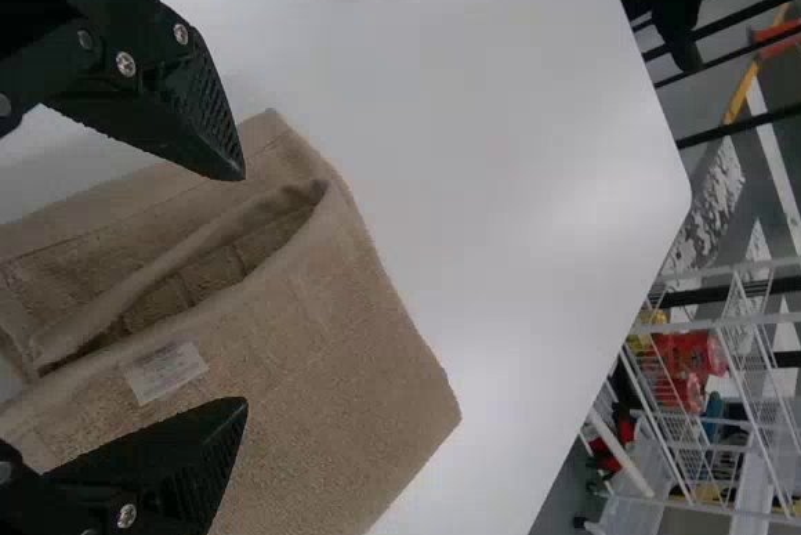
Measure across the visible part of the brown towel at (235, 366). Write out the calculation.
Actual size ≈ 21.7 cm
Opposite edges: (60, 202), (386, 507)
Apparent size = √((386 - 60)² + (507 - 202)²) = 446 px
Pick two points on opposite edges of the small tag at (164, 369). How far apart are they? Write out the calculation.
Actual size ≈ 1.8 cm
Opposite edges: (156, 352), (175, 389)
Apparent size = √((175 - 156)² + (389 - 352)²) = 42 px
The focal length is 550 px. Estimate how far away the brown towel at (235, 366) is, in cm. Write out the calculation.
Distance = focal length × actual size / apparent size = 550 × 21.7 / 446 = 26.8 cm
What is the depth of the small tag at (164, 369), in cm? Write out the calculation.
Distance = focal length × actual size / apparent size = 550 × 1.8 / 42 = 23.6 cm
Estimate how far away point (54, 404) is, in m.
0.213
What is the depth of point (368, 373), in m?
0.299
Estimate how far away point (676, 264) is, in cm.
277.4
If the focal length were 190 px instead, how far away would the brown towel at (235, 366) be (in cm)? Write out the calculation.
Distance = focal length × actual size / apparent size = 190 × 21.7 / 446 = 9.2 cm
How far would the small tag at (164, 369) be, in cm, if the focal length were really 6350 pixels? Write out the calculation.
Distance = focal length × actual size / apparent size = 6350 × 1.8 / 42 = 272.1 cm
